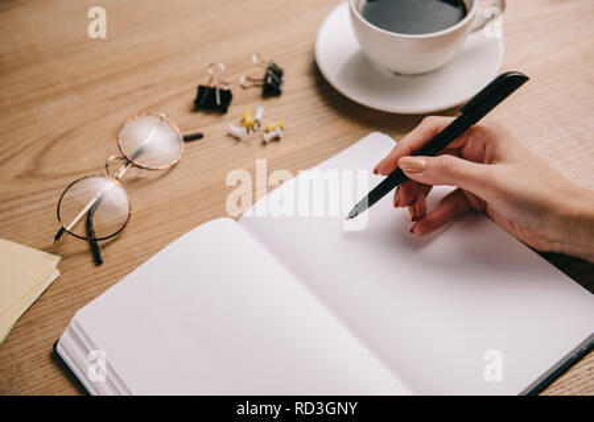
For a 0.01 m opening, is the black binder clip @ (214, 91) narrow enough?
No.
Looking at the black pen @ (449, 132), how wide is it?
Approximately 0.9 cm.
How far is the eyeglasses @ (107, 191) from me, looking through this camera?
Approximately 45.5 cm.
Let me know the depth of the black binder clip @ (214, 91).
Approximately 49.4 cm.
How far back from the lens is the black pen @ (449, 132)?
Approximately 40.4 cm.
